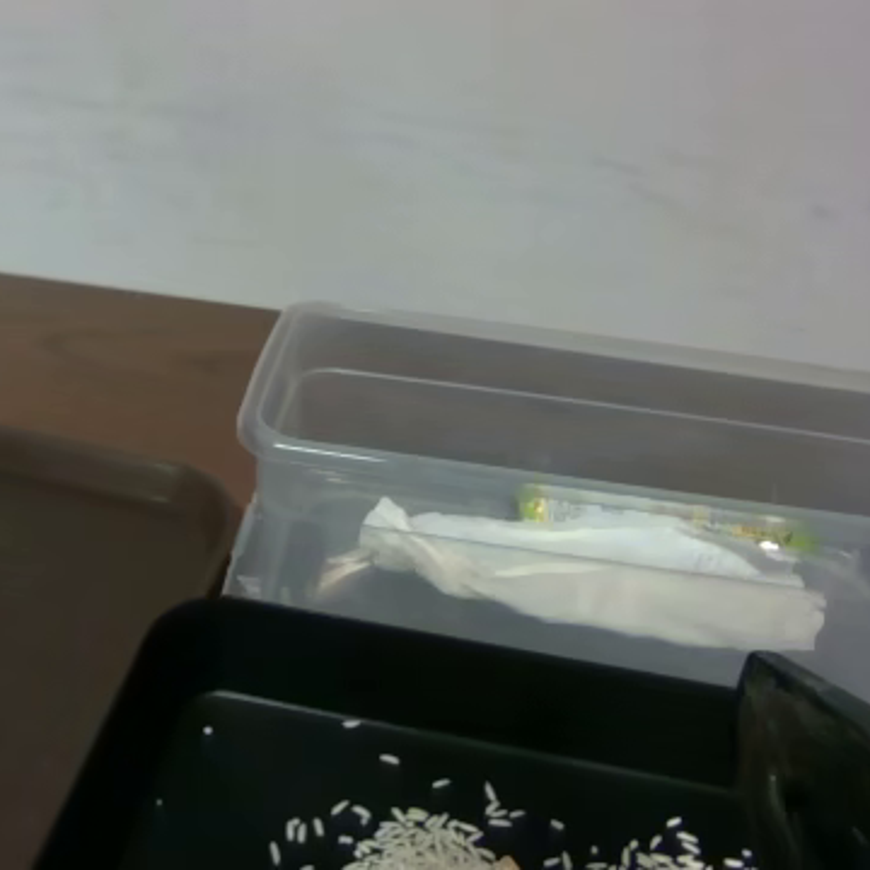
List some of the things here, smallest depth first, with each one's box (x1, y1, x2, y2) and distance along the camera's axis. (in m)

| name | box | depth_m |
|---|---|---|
| black tray | [39, 599, 749, 870] | 0.285 |
| white cloth | [360, 498, 824, 650] | 0.342 |

